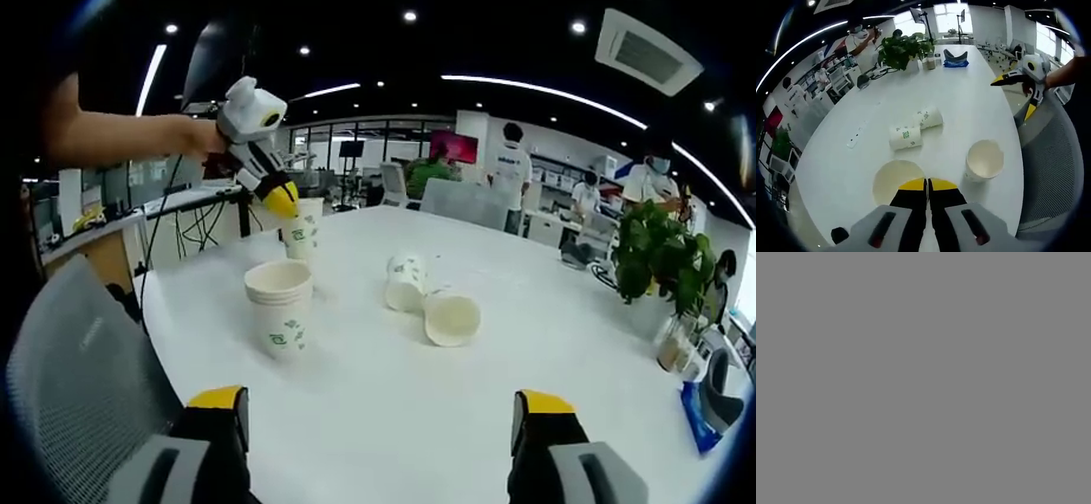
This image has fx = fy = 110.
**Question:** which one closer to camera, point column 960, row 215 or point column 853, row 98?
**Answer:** The closer one is point column 960, row 215.

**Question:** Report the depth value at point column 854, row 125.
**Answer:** Depth: 45.4 cm.

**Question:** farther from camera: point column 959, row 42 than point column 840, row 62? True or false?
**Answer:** False.

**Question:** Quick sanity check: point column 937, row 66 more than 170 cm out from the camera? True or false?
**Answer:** False.

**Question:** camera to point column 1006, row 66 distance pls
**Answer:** About 241.4 cm from the camera.

